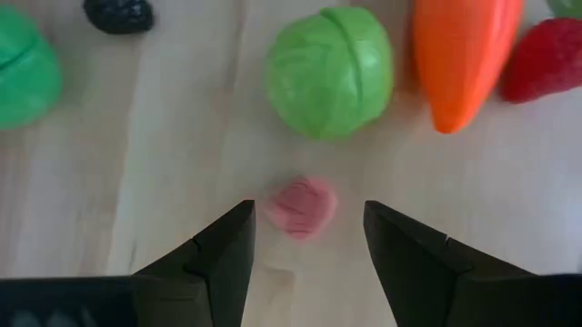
**Question:** Which side of the orange carrot, right or left as the camera sees it, would you poke so that it slides farther from the green cabbage?
**Answer:** left

**Question:** Sweeping the gripper from the image's right edge toward its left edge, which object does it meet first, the red strawberry at x=546, y=59 or the green cabbage?
**Answer:** the red strawberry

**Question:** Measuring the orange carrot's sideways offset from the gripper along the camera's left-to-right axis, is it positive or negative?
**Answer:** positive

